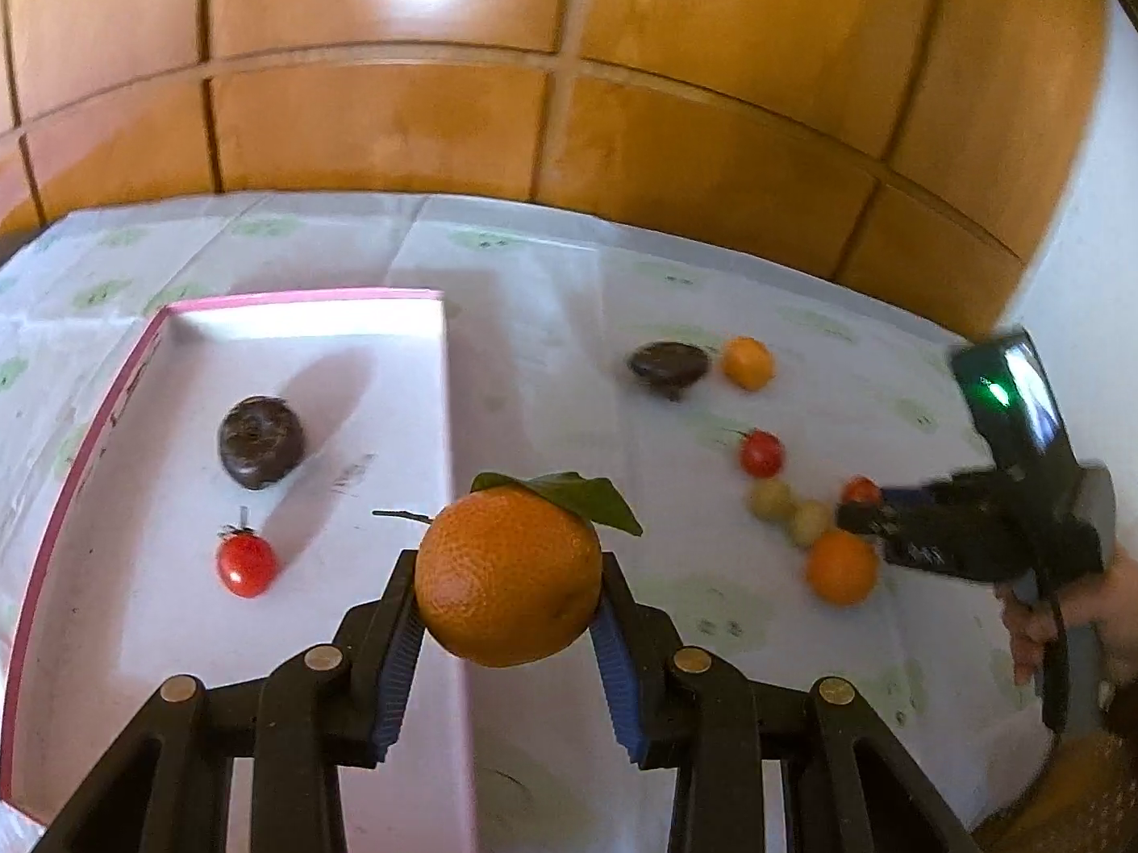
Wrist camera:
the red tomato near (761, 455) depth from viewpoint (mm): 254
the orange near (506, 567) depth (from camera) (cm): 8.7
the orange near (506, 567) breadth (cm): 3.8
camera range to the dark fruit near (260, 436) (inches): 8.0
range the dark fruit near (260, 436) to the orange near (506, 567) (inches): 6.4
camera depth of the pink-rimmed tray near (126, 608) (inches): 6.3
